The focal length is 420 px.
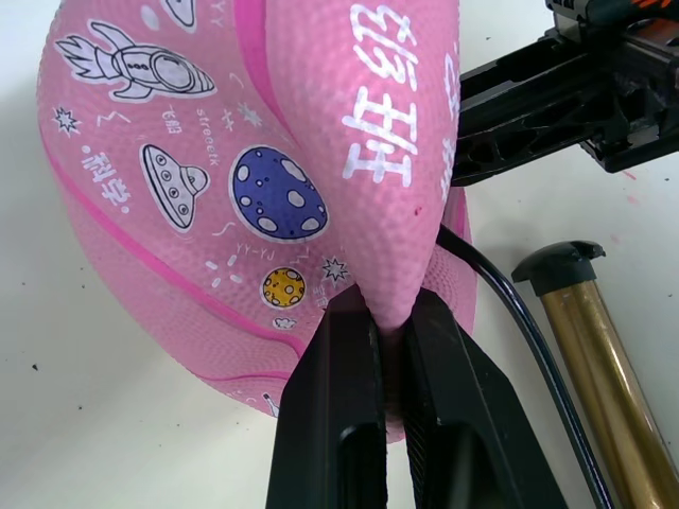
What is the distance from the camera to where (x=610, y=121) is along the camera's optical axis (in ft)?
0.373

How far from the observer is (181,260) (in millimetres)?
123

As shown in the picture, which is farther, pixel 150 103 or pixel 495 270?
pixel 495 270

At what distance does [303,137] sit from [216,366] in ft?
0.332

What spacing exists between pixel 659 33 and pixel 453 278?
76 millimetres

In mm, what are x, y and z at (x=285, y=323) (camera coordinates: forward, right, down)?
(123, -16, 21)

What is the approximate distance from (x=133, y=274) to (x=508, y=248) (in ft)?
0.637

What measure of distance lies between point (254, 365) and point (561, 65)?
12.7cm

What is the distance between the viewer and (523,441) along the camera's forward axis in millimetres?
58

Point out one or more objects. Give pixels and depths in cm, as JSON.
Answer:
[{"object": "ball", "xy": [318, 158], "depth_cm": 6.2}]

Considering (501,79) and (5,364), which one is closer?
(501,79)

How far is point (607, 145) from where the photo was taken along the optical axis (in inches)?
4.70

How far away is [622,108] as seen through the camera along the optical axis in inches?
4.37

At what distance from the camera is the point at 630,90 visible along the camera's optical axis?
10.6 centimetres

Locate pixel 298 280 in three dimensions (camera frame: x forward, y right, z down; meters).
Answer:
(0.120, -0.012, 0.008)

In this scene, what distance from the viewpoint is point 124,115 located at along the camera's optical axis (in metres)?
0.112

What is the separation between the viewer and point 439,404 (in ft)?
0.196
